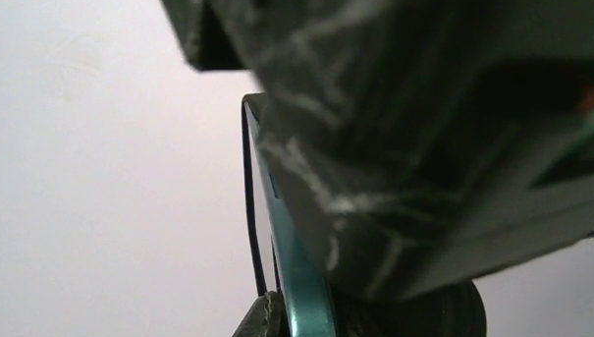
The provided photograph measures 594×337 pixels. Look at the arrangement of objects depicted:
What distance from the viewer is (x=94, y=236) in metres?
0.477

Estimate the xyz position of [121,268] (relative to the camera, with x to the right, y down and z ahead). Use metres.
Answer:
(-0.196, 0.112, 0.475)

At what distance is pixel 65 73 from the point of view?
1.516ft

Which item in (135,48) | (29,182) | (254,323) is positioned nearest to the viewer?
(254,323)

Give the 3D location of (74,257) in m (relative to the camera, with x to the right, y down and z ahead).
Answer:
(-0.256, 0.103, 0.488)

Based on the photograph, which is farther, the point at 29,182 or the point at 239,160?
the point at 29,182

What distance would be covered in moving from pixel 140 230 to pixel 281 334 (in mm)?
426

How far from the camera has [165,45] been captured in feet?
1.415

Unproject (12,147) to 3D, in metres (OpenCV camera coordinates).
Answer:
(-0.328, -0.024, 0.489)

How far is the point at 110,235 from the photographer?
472 mm

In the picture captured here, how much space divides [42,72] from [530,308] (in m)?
0.556

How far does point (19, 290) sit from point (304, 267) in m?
0.562

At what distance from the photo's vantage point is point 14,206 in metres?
0.499

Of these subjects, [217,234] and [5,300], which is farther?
[5,300]

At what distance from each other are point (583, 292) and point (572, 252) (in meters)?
0.038

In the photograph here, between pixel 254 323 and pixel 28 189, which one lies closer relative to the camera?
pixel 254 323

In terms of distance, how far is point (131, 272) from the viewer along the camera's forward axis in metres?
0.472

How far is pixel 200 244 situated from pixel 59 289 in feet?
0.643

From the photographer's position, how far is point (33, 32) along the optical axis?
46.5 centimetres

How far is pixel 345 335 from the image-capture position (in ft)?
0.226

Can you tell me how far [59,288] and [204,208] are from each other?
21.6 centimetres

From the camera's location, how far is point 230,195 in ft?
1.422

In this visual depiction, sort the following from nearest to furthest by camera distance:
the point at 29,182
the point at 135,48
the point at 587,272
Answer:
the point at 587,272 < the point at 135,48 < the point at 29,182
